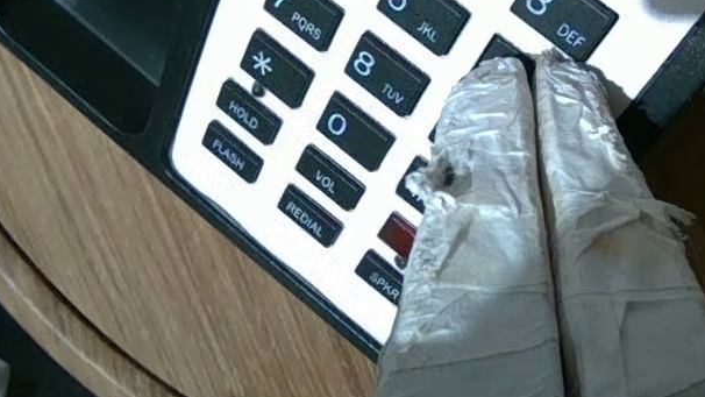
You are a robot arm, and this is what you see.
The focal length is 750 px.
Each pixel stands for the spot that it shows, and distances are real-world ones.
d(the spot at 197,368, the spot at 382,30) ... 15.4 centimeters.
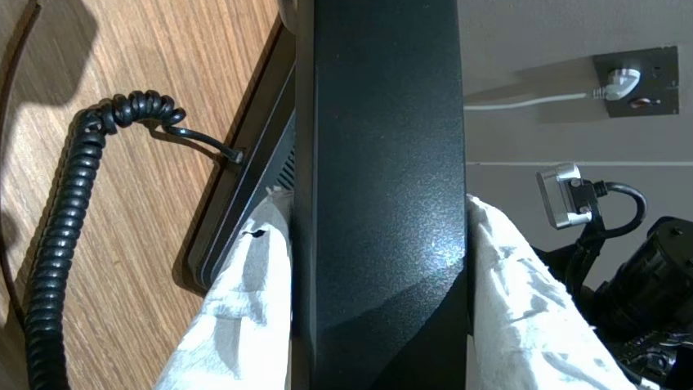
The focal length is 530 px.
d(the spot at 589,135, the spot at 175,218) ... 79.9 centimeters.
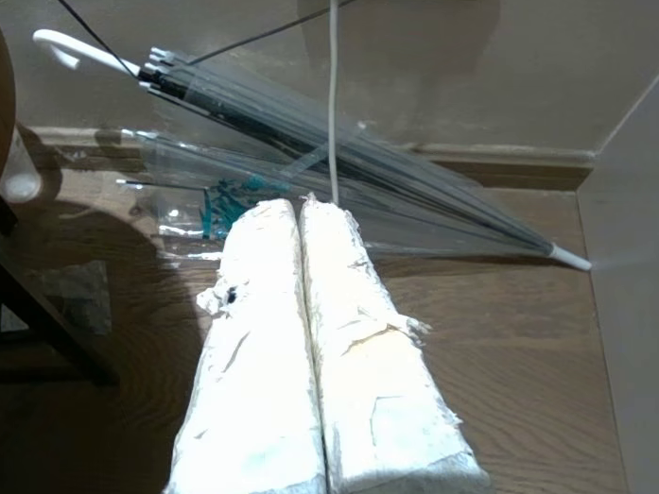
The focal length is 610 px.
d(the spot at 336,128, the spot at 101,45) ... 26.7 centimeters.
